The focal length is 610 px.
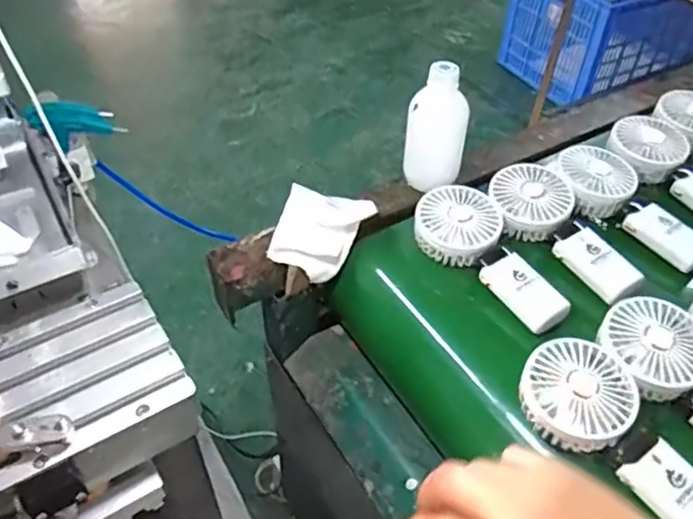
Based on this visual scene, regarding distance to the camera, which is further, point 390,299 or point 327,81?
point 327,81

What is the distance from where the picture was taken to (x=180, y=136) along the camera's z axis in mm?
2006

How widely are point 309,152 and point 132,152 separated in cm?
56.0

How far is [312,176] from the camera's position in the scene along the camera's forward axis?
197.8cm

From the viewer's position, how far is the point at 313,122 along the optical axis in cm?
211.5

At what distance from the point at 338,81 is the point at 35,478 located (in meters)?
2.071

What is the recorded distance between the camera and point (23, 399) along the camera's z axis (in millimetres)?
444

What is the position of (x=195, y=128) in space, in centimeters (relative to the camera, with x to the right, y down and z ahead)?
(-50.8, -44.0, 204.5)

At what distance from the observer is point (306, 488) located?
113.2cm

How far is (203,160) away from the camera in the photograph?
1.960 metres

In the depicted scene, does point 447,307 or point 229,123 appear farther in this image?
point 229,123

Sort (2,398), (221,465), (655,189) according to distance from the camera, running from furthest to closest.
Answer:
(221,465), (655,189), (2,398)

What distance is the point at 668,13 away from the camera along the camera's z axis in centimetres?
210.1

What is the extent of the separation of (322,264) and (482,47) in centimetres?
215.7

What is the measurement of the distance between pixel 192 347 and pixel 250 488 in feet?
1.342

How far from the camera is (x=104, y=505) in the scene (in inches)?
18.28

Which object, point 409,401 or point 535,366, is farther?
point 409,401

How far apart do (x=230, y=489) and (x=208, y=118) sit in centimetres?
133.7

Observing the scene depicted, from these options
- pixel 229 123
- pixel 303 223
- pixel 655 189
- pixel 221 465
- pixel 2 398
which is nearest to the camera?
pixel 2 398

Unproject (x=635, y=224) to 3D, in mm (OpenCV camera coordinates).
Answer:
(308, -37, 648)

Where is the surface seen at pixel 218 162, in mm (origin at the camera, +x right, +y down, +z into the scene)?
(-414, -313, 1961)

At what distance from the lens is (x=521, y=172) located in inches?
26.39
